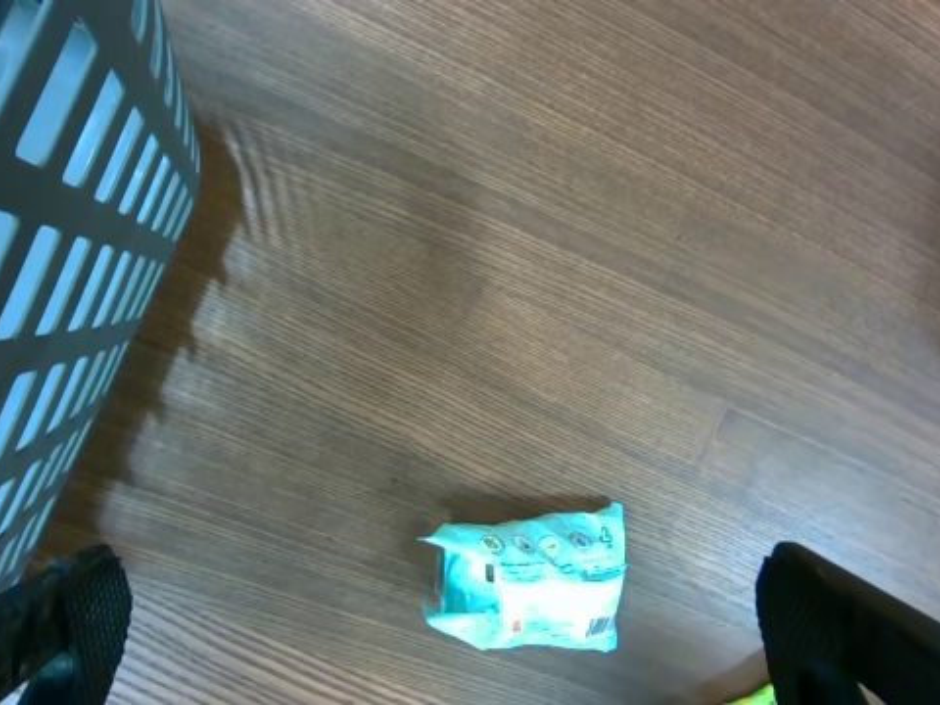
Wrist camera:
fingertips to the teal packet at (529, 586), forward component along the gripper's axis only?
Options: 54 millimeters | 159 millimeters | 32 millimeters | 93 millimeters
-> 159 millimeters
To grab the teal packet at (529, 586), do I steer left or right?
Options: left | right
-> right
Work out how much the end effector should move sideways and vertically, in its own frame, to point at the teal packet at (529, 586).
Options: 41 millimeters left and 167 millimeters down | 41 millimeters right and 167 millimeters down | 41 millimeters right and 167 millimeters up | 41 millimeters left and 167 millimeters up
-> 41 millimeters right and 167 millimeters down
